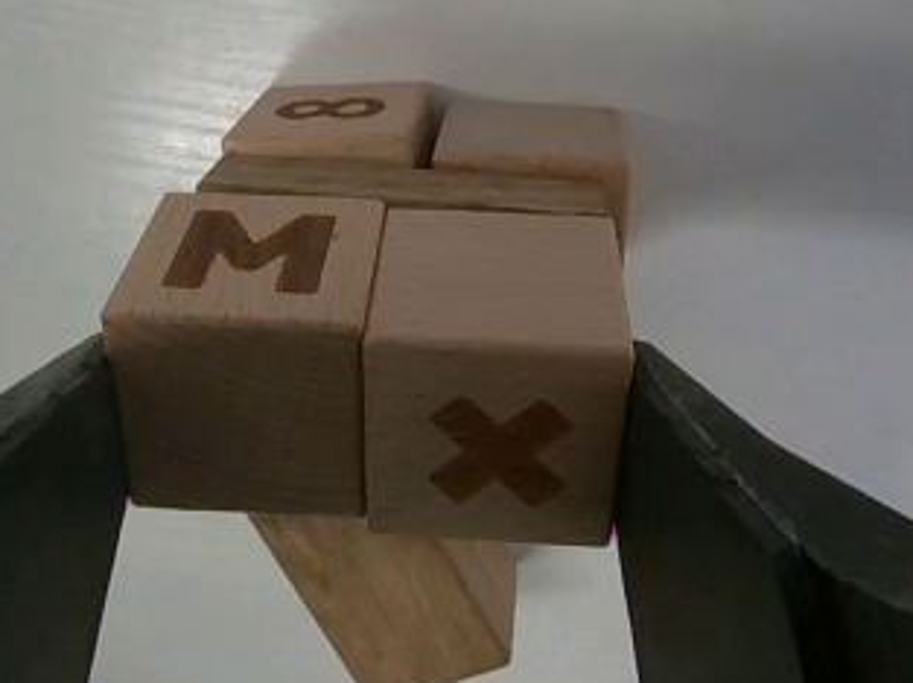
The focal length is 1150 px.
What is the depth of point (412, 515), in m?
0.138
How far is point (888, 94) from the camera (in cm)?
19.2
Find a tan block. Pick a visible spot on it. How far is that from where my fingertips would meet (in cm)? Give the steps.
Where the fingertips would meet: pixel (370, 368), depth ~ 14.9 cm
Tan block: pixel (234, 316), depth ~ 13.1 cm
Ahead = object depth - fingertip depth = 13.1 - 14.9 = -1.8 cm
Right of the fingertips ~ -1.5 cm
Down from the fingertips ~ -0.8 cm
Total distance = sqrt(ahead**2 + right**2 + down**2) = sqrt((-1.8)**2 + (-1.5)**2 + (-0.8)**2) = 2.5 cm
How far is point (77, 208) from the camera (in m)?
0.218
